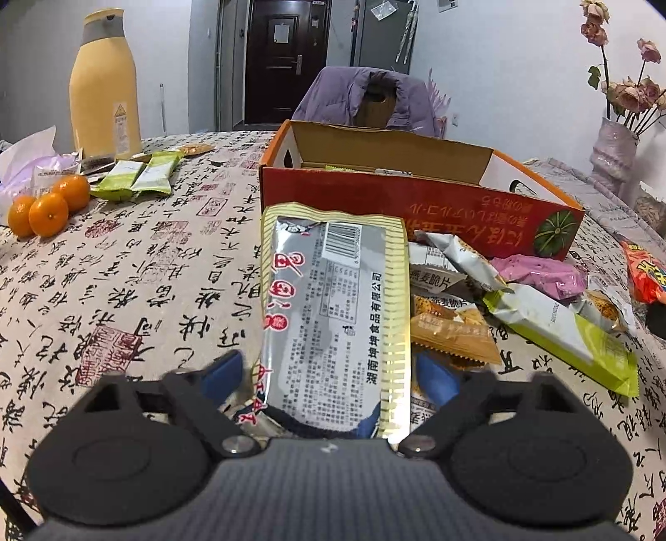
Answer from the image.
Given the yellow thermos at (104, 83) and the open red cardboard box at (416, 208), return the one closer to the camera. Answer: the open red cardboard box
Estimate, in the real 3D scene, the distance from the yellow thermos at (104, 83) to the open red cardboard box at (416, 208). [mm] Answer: 531 mm
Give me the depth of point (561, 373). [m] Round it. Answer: 0.17 m
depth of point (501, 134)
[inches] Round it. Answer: 49 in
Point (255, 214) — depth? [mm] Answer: 305 mm
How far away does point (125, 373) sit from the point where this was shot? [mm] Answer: 144 mm
